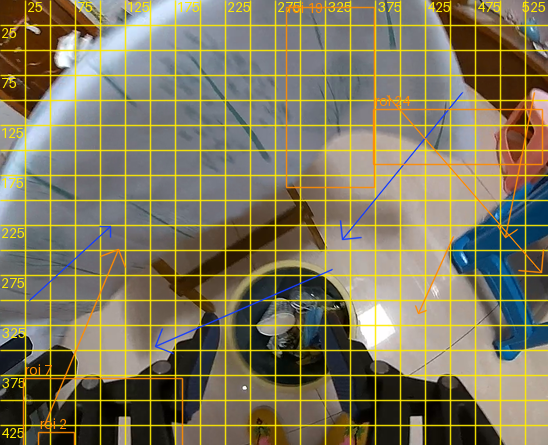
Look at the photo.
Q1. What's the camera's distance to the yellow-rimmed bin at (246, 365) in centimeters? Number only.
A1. 40.5

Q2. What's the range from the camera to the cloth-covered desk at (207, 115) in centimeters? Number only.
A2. 15.8

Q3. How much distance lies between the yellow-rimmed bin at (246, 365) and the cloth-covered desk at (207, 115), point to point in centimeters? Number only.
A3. 41.5

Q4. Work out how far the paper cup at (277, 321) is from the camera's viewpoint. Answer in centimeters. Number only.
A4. 51.4

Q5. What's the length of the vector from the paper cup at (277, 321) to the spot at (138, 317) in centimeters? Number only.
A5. 61.2

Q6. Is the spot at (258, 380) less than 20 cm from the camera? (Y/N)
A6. N.

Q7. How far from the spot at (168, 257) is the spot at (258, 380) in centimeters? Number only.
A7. 61.7

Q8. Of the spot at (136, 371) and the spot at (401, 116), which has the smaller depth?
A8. spot at (401, 116)

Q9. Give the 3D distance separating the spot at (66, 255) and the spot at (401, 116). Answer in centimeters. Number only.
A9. 36.5

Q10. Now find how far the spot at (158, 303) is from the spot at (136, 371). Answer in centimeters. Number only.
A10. 29.5

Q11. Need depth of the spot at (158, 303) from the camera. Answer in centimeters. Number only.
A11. 80.0

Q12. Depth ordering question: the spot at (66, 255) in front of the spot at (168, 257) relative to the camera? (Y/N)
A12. Y.

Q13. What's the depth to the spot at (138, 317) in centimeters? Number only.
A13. 80.6

